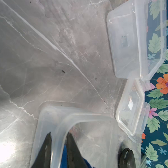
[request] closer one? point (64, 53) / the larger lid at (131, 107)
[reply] Point (64, 53).
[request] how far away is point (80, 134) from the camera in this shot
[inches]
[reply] About 8.1 inches.
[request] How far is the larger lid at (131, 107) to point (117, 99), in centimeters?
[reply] About 10.2 centimeters.
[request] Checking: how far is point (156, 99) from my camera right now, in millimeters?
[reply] About 554 millimeters.
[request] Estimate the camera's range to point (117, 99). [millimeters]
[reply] About 321 millimeters.
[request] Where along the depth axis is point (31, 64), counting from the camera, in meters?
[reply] About 0.123 meters.
